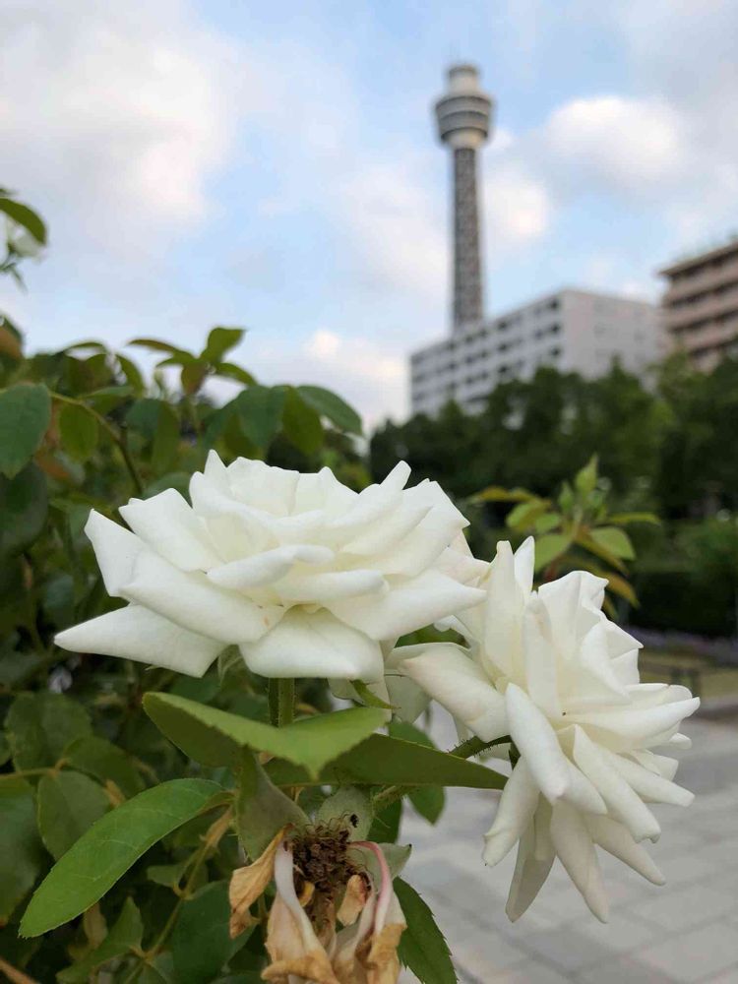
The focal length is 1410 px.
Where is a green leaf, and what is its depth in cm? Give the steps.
Position in the image: (258, 736)
Edge pixels: (153, 722), (380, 726)
Size in the image = √((380 − 153)² + (726 − 722)²) = 227 px
Actual size ≈ 5.2 cm
Depth = focal length × actual size / size in the image = 1410 × 5.2 / 227 = 32.3 cm
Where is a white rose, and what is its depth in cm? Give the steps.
Position in the image: (275, 573)
Edge pixels: (56, 638), (469, 561)
Size in the image = √((469 − 56)² + (638 − 561)²) = 420 px
Actual size ≈ 10.3 cm
Depth = focal length × actual size / size in the image = 1410 × 10.3 / 420 = 34.6 cm
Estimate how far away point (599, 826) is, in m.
0.359
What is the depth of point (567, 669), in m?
0.357
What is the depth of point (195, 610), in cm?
33.7
